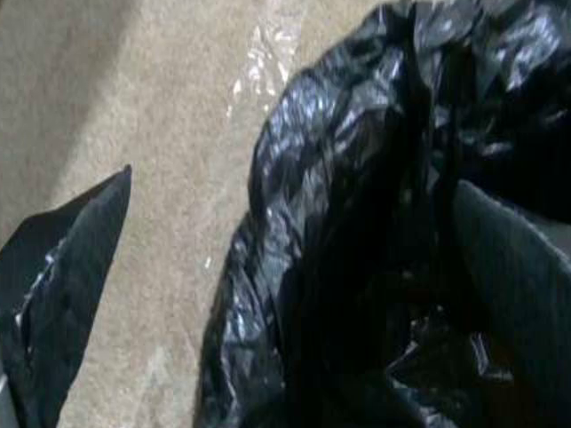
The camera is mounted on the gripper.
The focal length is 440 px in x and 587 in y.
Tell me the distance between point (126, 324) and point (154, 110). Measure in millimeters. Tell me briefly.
Close to 167 mm.

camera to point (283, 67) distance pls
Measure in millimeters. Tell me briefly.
It's about 471 mm away.

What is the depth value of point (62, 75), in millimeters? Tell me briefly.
Looks like 445 mm.

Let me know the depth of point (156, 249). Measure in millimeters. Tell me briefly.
Looks like 404 mm.

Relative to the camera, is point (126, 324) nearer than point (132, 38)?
yes

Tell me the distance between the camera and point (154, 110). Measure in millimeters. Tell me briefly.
The depth is 443 mm.

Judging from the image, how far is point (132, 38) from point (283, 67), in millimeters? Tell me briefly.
Estimated: 168 mm.

